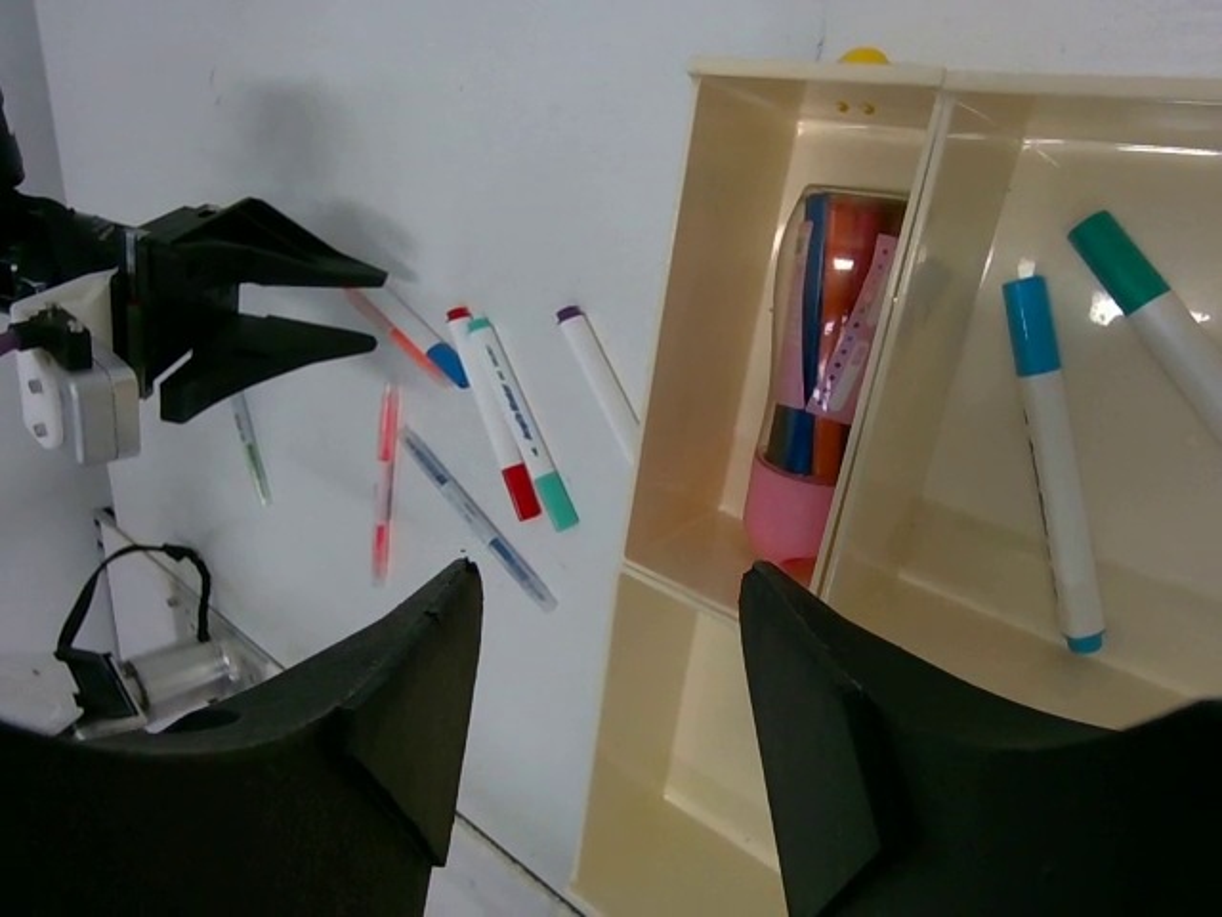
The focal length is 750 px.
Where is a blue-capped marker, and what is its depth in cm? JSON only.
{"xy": [1028, 314], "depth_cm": 23.1}
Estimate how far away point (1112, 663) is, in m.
0.244
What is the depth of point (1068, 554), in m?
0.237
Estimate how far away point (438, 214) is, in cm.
41.1
